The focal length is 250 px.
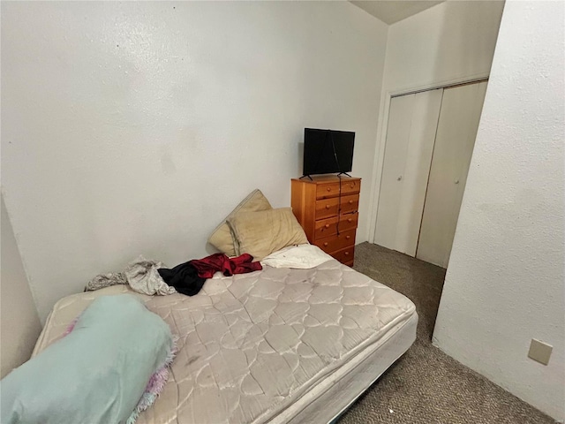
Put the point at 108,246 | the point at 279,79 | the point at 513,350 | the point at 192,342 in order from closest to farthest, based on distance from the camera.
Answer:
the point at 192,342, the point at 513,350, the point at 108,246, the point at 279,79

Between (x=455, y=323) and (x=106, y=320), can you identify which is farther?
(x=455, y=323)

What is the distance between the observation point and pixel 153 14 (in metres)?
1.55

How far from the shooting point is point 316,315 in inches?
49.8

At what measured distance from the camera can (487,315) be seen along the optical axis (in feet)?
4.64

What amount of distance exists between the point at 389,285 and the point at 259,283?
4.72 feet

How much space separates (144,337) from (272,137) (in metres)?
1.79

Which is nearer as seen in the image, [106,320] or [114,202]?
[106,320]

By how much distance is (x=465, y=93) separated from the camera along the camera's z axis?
237cm

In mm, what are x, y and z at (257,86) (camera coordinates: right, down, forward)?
(-210, -1048, 2051)

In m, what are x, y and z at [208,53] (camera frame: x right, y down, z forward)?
(-0.53, -1.15, 1.78)

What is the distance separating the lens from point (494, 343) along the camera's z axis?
1.41 metres

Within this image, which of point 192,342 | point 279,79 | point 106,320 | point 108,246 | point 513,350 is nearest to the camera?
point 106,320

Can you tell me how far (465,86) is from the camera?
2.36m

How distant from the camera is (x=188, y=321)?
127cm

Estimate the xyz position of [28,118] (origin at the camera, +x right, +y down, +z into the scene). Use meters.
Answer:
(-1.38, -0.51, 1.33)

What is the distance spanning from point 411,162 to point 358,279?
193 cm

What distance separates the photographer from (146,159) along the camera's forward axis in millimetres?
1696

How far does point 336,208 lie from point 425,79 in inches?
66.3

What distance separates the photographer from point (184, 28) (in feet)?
5.45

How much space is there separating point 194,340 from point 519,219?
5.59 feet

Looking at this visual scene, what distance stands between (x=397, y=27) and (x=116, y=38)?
2810 mm

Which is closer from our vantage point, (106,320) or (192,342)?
(106,320)
